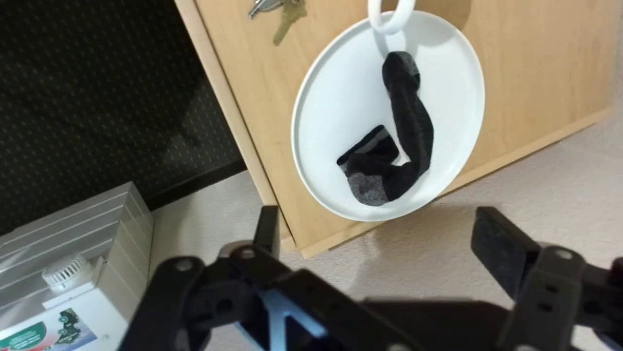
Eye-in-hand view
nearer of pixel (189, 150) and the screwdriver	Screwdriver not visible.
pixel of the sock	(413, 121)
